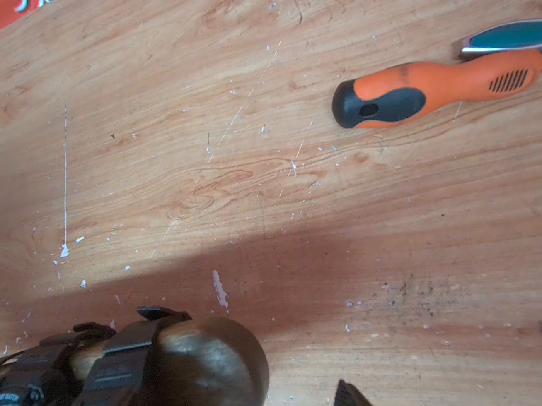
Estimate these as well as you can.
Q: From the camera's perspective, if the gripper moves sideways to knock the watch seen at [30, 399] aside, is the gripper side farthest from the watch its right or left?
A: right
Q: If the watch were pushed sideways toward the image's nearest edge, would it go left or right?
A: left
